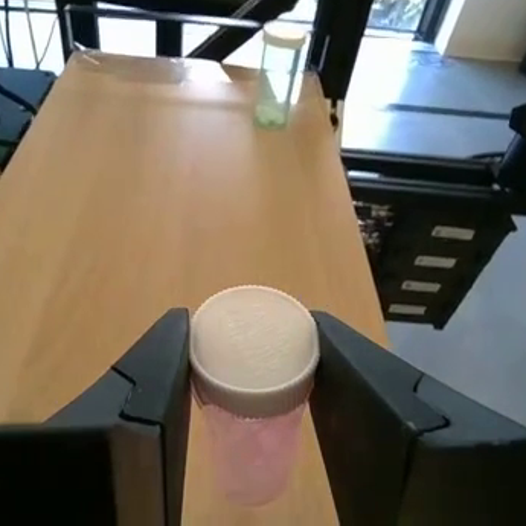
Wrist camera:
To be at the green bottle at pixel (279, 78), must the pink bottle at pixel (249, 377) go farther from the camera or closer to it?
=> Farther
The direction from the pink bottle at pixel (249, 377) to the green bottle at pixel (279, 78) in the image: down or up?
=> Up
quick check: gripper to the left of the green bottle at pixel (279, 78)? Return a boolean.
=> True
